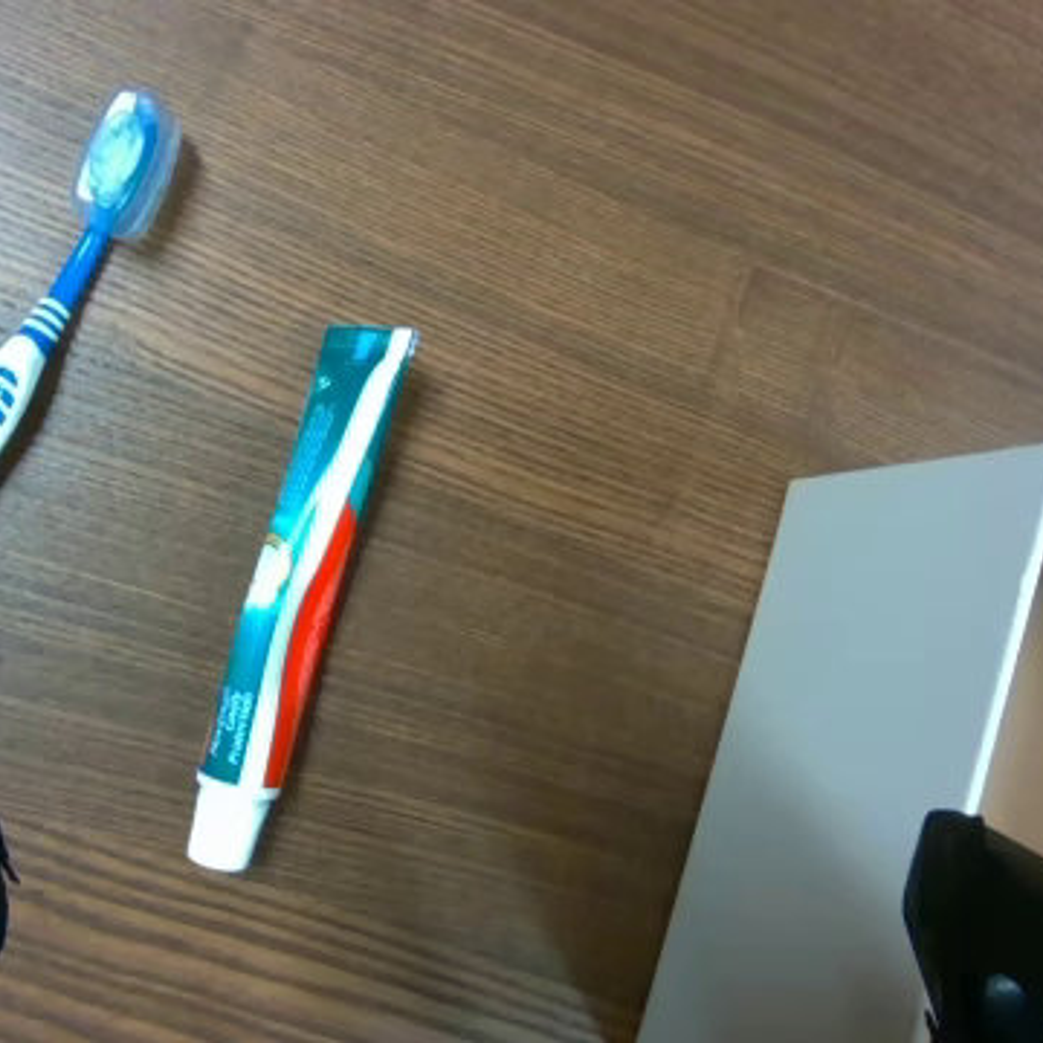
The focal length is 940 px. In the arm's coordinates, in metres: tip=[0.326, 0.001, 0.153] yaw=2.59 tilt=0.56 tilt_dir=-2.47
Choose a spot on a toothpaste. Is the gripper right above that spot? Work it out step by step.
Toothpaste: at (291, 606)
Spot straight below the gripper: (331, 685)
Error right in the image ≈ -0.012 m
Error up in the image ≈ 0.022 m
Image right, in the arm's axes = (cos(yaw), sin(yaw)) = (cos(2.59), sin(2.59)) = (-0.852, 0.524)
Image up, in the arm's axes = (-sin(yaw), cos(yaw)) = (-0.524, -0.852)
Move = error right · image right + error up · image up = -0.012 · (-0.852, 0.524) + 0.022 · (-0.524, -0.852) = (-0.001, -0.025) m
New position = tip + move = (0.326, 0.001) + (-0.001, -0.025) = (0.325, -0.024) m
Distance to move = √((-0.001)² + (-0.025)²) = 0.025 m
Lined up (within 0.02 m)? 0.025 ≥ 0.02, so no
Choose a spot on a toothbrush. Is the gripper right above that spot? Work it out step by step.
Toothbrush: at (128, 160)
Spot straight below the gripper: (331, 685)
Error right in the image ≈ -0.054 m
Error up in the image ≈ 0.130 m
Image right, in the arm's axes = (cos(yaw), sin(yaw)) = (cos(2.59), sin(2.59)) = (-0.852, 0.524)
Image up, in the arm's axes = (-sin(yaw), cos(yaw)) = (-0.524, -0.852)
Move = error right · image right + error up · image up = -0.054 · (-0.852, 0.524) + 0.130 · (-0.524, -0.852) = (-0.022, -0.139) m
New position = tip + move = (0.326, 0.001) + (-0.022, -0.139) = (0.304, -0.138) m
Distance to move = √((-0.022)² + (-0.139)²) = 0.141 m
Lined up (within 0.02 m)? 0.141 ≥ 0.02, so no
